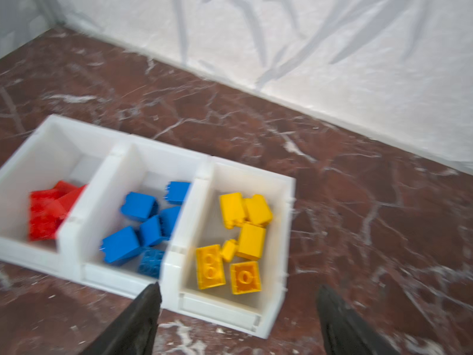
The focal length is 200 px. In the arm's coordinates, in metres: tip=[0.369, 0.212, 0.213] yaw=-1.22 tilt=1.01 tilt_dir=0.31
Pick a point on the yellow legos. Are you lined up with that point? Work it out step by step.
Yellow legos: pixel (245, 240)
Spot straight below the gripper: (227, 301)
Offset right in the picture ~ 0.025 m
Offset up in the picture ~ 0.069 m
Picture right, in the arm's axes = (cos(yaw), sin(yaw)) = (cos(-1.22), sin(-1.22)) = (0.344, -0.939)
Picture up, in the arm's axes = (-sin(yaw), cos(yaw)) = (0.939, 0.344)
Move = offset right * picture right + offset up * picture up = 0.025 * (0.344, -0.939) + 0.069 * (0.939, 0.344) = (0.073, 0.000) m
New position = tip + move = (0.369, 0.212) + (0.073, 0.000) = (0.442, 0.212) m
Distance to move = sqrt(0.073**2 + 0.000**2) = 0.073 m
Lined up (within 0.02 m)? 0.073 >= 0.02, so no
